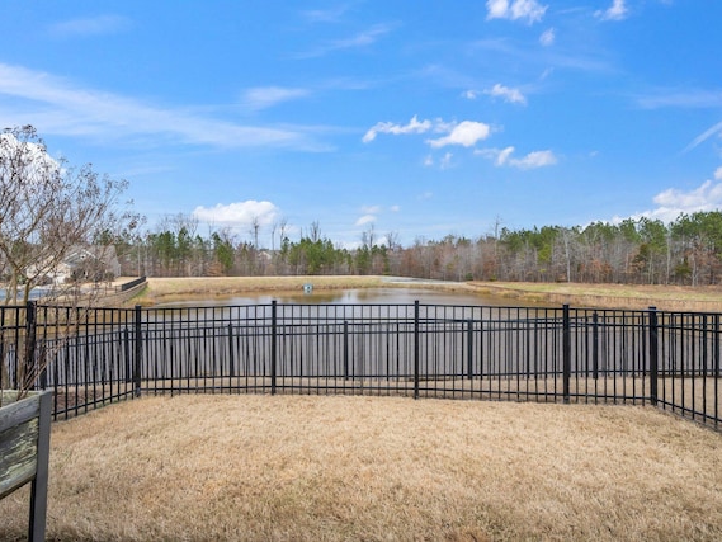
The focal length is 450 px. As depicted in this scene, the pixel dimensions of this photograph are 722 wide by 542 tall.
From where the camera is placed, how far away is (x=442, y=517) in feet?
10.1

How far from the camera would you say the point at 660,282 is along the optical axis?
45.5 meters

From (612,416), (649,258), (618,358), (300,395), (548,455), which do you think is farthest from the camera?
(649,258)

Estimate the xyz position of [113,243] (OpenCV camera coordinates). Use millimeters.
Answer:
(-5522, -620, 9953)

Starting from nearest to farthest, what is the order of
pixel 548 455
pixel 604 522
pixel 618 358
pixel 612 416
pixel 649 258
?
pixel 604 522 < pixel 548 455 < pixel 612 416 < pixel 618 358 < pixel 649 258

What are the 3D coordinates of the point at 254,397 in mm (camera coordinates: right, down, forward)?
(-1547, 1844, 6470)

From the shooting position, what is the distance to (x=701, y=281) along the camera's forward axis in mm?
42110

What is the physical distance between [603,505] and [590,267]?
54.5 metres

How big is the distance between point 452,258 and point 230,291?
122 ft

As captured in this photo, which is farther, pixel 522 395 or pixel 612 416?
pixel 522 395

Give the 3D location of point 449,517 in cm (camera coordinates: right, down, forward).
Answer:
(61, 170, 308)

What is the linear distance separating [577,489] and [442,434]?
4.97ft

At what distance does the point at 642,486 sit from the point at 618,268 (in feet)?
174

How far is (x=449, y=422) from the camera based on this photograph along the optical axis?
17.1ft

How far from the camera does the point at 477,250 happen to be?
6704 cm

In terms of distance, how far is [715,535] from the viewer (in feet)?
9.45

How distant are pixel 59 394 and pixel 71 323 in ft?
6.14

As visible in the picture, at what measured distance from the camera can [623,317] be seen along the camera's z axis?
20.4 ft

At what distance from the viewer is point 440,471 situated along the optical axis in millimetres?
3801

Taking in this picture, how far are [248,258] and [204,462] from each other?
211ft

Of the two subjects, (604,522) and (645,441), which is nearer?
(604,522)

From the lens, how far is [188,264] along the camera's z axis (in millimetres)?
61659

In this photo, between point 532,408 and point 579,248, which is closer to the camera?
point 532,408
